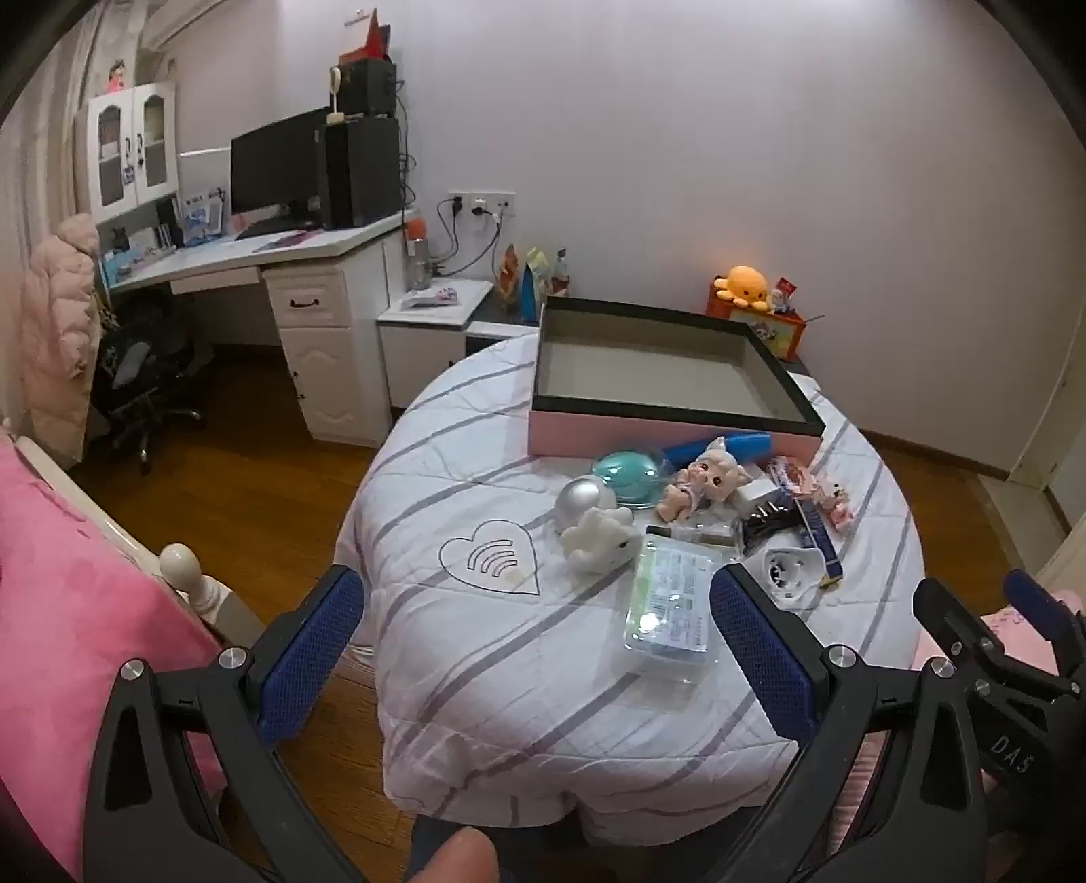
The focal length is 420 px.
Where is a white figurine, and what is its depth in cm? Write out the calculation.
Pixel: (605, 538)
Edges: (564, 553), (633, 526)
Span in pixels = √((633 − 564)² + (553 − 526)²) = 74 px
True span ≈ 4.7 cm
Distance = focal length × true span / span in pixels = 420 × 4.7 / 74 = 26.7 cm
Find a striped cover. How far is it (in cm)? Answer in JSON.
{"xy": [514, 709], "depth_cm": 20.1}
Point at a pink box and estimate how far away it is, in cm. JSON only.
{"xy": [624, 375], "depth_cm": 46.5}
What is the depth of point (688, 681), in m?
0.210
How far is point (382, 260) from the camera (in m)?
1.189
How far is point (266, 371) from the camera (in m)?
1.790
